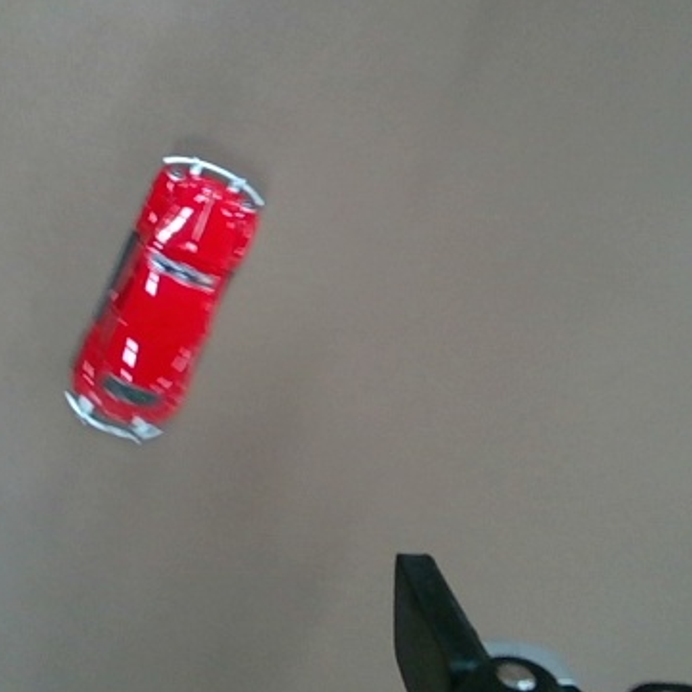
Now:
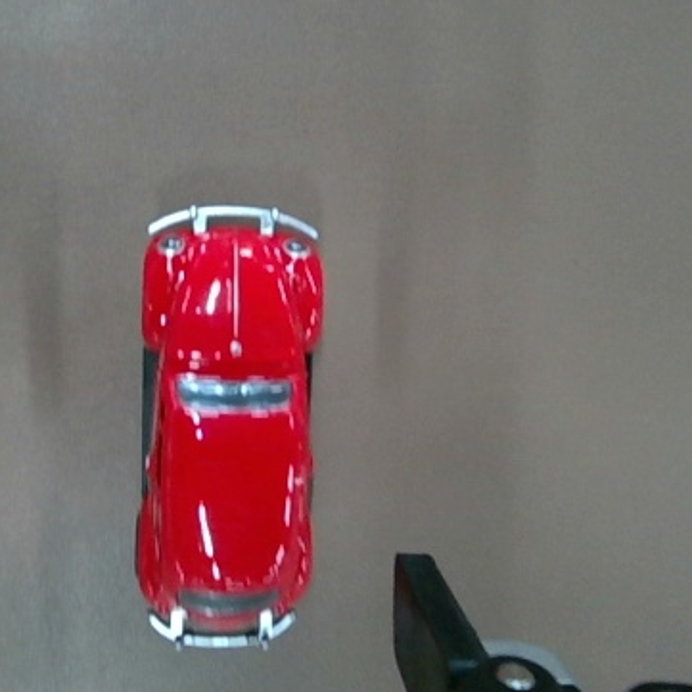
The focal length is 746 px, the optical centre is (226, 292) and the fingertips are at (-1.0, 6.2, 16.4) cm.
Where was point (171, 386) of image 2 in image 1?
[149, 253]
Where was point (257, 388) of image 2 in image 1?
[195, 273]
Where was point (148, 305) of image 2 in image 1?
[146, 204]
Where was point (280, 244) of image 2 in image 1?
[239, 200]
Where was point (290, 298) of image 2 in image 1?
[232, 233]
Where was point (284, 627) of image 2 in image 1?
[152, 436]
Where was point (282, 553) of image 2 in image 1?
[169, 382]
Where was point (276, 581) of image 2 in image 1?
[159, 396]
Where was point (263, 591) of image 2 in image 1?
[150, 394]
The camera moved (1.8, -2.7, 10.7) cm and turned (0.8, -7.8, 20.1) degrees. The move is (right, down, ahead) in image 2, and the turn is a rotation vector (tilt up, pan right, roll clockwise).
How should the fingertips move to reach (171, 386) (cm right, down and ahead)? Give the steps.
In image 1: (149, 253)
Lens distortion: small
With the camera's turn undone = (149, 253) rotated by (-0.8, 7.8, -20.1) degrees = (242, 275)
Parallax in y = 275 - 386 = -111 px
Pixels from centre = 275 - 292 = -17 px
Depth = (focal length × move down - pixels from centre × move ahead) / parallax = (746 × (-2.7) - (-17) × 10.7) / (-111) = (-2014.2 - (-181.9)) / (-111) = -1832.3 / (-111) = 16.5 cm
Right of the camera = (x - centre x) × depth / focal length = (171 - 226) × 16.5 / 746 = -1.2 cm
Down from the camera = (y - centre y) × depth / focal length = (386 - 292) × 16.5 / 746 = 2.1 cm
From the fingertips = (right, down, depth) - fingertips = (-1.2, 2.1, 16.5) - (-1.0, 6.2, 16.4) = (-0.2, -4.1, 0.1) cm
Is that point where the fingertips would close? no
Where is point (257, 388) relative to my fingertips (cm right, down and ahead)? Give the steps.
In image 1: (195, 273)
Lens distortion: small
With the camera's turn undone = (195, 273) rotated by (-0.8, 7.8, -20.1) degrees = (292, 277)
Parallax in y = 277 - 388 = -111 px
Pixels from centre = 277 - 292 = -15 px
Depth = (focal length × move down - pixels from centre × move ahead) / parallax = (746 × (-2.7) - (-15) × 10.7) / (-111) = (-2014.2 - (-160.5)) / (-111) = -1853.7 / (-111) = 16.7 cm
Right of the camera = (x - centre x) × depth / focal length = (257 - 226) × 16.7 / 746 = 0.7 cm
Down from the camera = (y - centre y) × depth / focal length = (388 - 292) × 16.7 / 746 = 2.1 cm
From the fingertips = (right, down, depth) - fingertips = (0.7, 2.1, 16.7) - (-1.0, 6.2, 16.4) = (1.7, -4.1, 0.3) cm
Is that point where the fingertips would close? no
